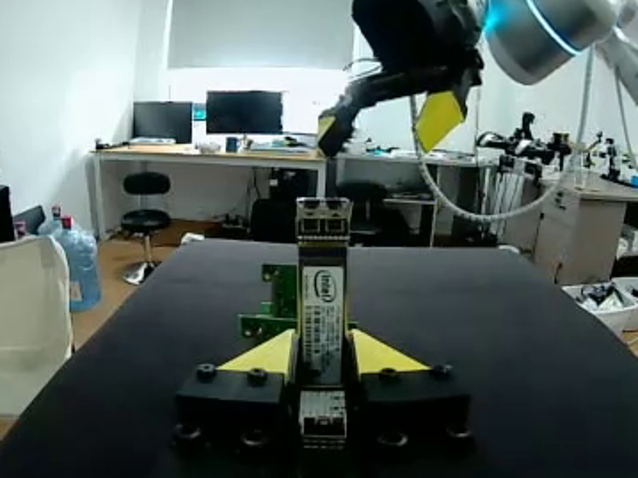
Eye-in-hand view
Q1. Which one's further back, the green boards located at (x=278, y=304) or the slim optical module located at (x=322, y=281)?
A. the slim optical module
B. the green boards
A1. B

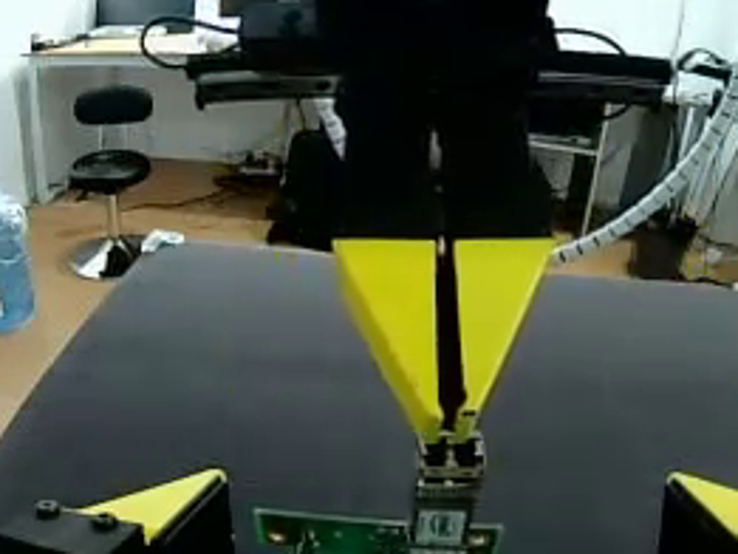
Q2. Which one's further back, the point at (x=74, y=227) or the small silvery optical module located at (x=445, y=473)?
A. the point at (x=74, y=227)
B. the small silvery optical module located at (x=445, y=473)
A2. A

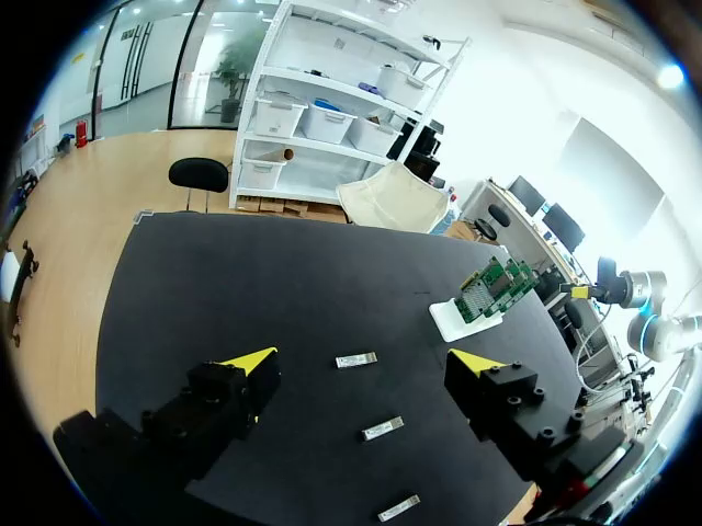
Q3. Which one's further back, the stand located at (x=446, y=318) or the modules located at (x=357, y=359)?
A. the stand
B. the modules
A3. A

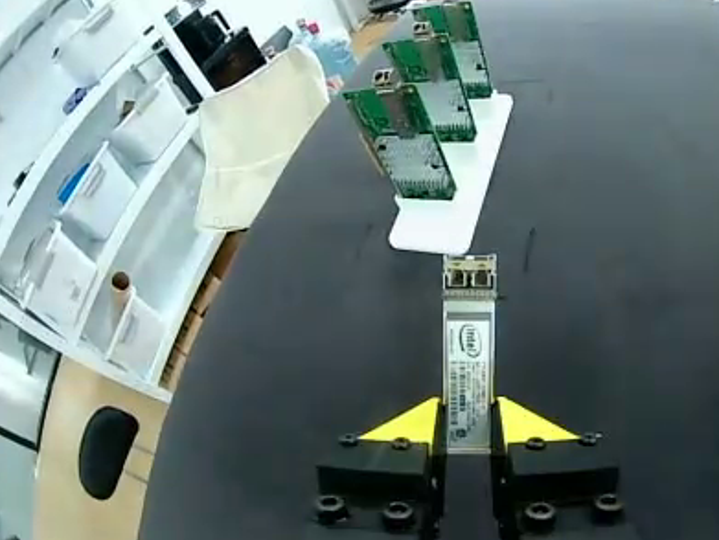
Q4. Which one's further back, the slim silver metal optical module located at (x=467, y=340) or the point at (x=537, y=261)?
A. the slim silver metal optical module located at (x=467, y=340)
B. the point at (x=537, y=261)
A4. B

